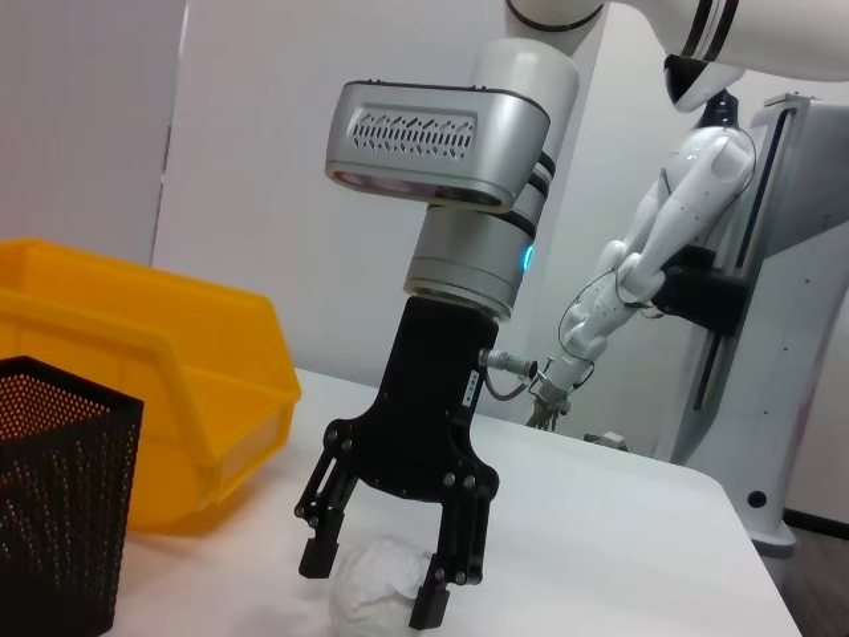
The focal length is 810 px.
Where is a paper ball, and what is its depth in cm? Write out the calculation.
Location: (378, 579)
Edges: (330, 586), (418, 586)
Span in the image = 418 − 330 = 88 px
Real span ≈ 4.2 cm
Depth = focal length × real span ÷ span in the image = 810 × 4.2 ÷ 88 = 38.7 cm
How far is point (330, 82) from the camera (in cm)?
80.6
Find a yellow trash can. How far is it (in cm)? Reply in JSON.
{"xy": [161, 385], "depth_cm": 42.5}
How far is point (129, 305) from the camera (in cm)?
56.2
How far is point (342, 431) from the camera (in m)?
0.40
